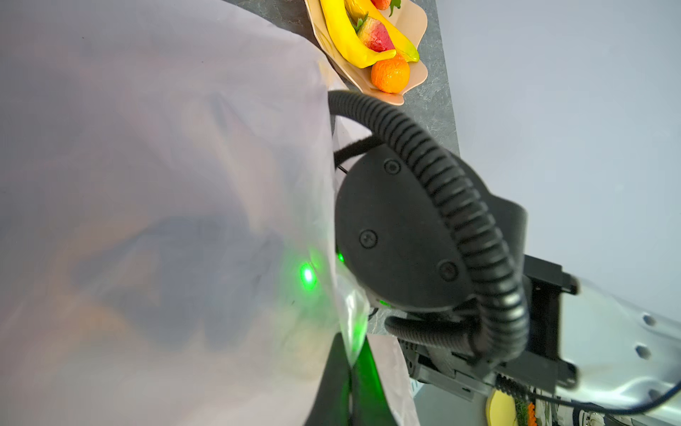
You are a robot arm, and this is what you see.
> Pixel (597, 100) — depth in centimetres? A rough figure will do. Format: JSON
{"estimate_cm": 46}
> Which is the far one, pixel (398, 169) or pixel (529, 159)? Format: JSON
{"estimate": "pixel (529, 159)"}
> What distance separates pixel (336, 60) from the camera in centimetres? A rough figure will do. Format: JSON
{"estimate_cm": 32}
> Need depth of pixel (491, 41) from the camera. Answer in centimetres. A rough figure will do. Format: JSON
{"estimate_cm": 54}
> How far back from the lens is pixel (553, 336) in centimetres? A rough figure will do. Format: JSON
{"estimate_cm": 12}
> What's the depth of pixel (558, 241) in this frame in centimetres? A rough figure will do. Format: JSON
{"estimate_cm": 56}
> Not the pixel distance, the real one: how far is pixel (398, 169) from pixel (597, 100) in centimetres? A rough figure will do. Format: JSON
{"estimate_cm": 63}
